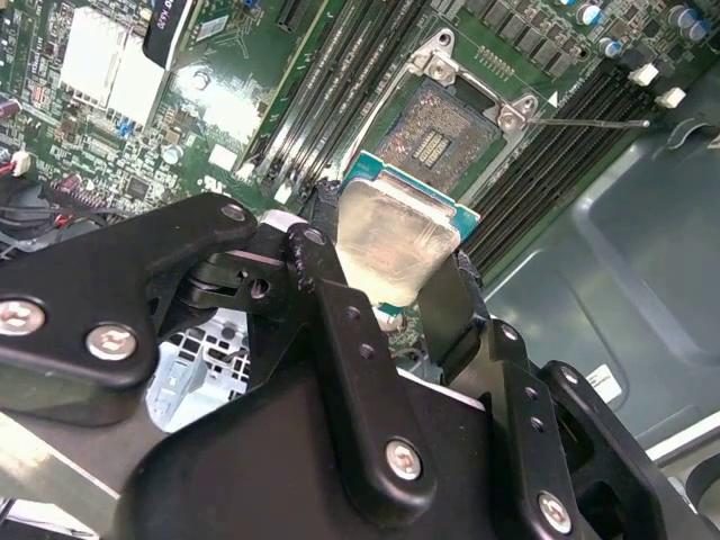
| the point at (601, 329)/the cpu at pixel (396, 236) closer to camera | cpu at pixel (396, 236) |
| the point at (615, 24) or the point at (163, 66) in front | point at (163, 66) |
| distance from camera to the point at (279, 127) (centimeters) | 23.7 |
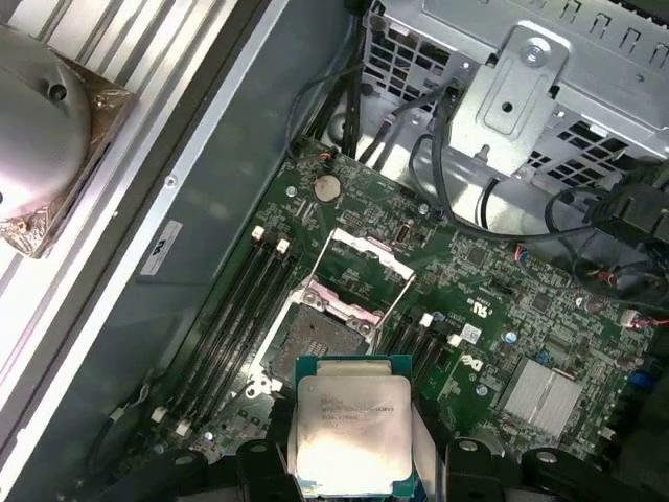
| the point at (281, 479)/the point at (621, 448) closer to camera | point at (281, 479) |
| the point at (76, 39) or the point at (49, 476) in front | point at (49, 476) |
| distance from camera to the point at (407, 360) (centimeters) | 17.1 |
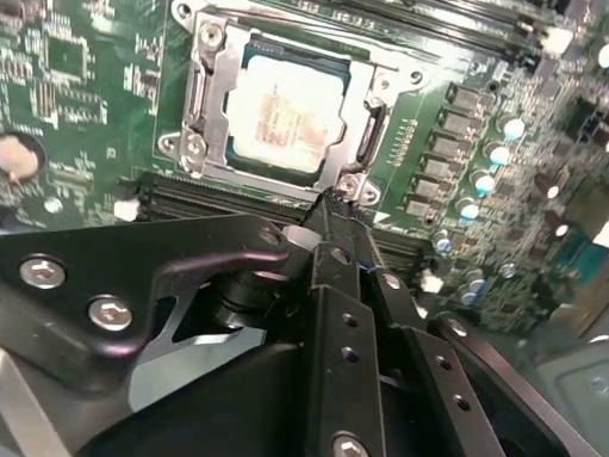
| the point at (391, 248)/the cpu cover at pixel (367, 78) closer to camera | cpu cover at pixel (367, 78) |
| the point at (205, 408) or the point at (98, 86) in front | point at (205, 408) |
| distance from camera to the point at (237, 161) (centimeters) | 21.1 |
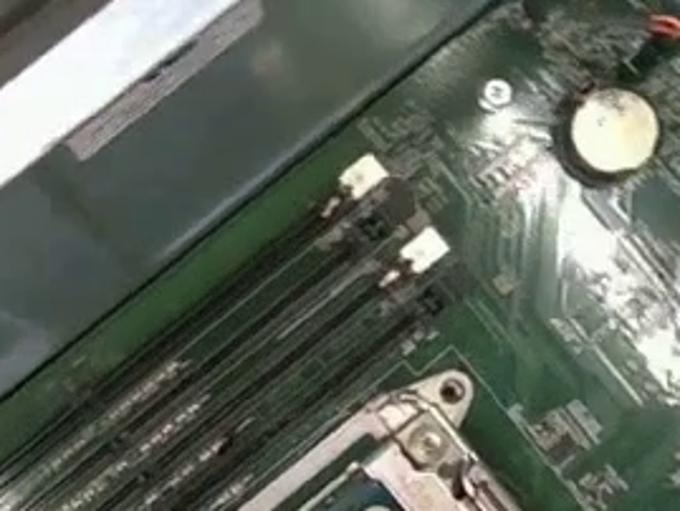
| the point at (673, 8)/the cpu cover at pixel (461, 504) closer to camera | cpu cover at pixel (461, 504) |
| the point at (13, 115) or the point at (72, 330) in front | point at (13, 115) |
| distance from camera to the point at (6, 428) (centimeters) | 21.9 |
